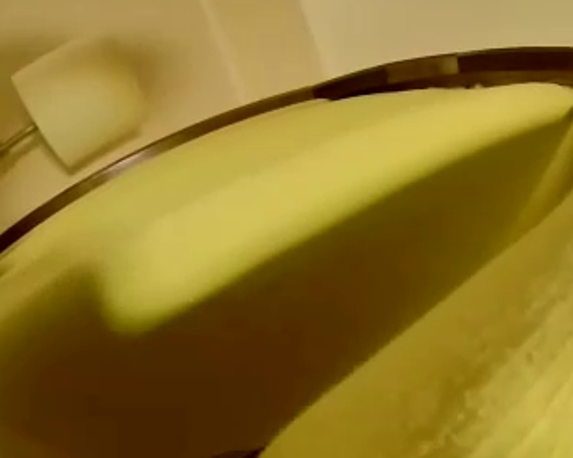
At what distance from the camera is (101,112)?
938 millimetres

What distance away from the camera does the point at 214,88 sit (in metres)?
1.428

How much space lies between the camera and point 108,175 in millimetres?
787

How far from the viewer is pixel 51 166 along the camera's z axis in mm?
1015

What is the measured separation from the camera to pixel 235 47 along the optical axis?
4.750 feet

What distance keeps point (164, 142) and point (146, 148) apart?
62 millimetres

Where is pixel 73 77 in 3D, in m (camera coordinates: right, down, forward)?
(-0.726, -0.577, 0.838)

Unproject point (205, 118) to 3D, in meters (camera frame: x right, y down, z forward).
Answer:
(-0.403, -0.575, 1.423)

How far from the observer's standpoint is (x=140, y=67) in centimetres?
121.0

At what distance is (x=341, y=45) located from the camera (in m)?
1.558

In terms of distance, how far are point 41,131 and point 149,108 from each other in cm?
52.6

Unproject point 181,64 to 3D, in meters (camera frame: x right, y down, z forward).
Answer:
(-0.500, -0.832, 1.315)

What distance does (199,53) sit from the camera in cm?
135.5

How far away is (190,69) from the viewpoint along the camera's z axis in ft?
4.407

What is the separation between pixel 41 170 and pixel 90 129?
323 millimetres
